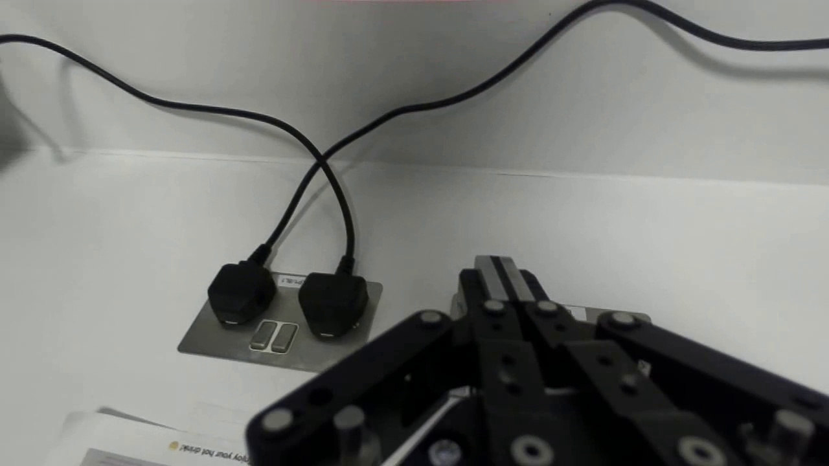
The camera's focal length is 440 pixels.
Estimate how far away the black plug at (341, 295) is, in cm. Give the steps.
True size ~ 5.2 cm
Edge pixels: (304, 315), (366, 283)
Size in the image = sqrt((366 - 304)**2 + (315 - 283)**2) = 70 px
Distance = focal length * true size / size in the image = 440 * 5.2 / 70 = 32.7 cm
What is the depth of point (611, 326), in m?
0.117
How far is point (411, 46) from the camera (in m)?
0.390
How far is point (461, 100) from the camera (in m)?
0.407
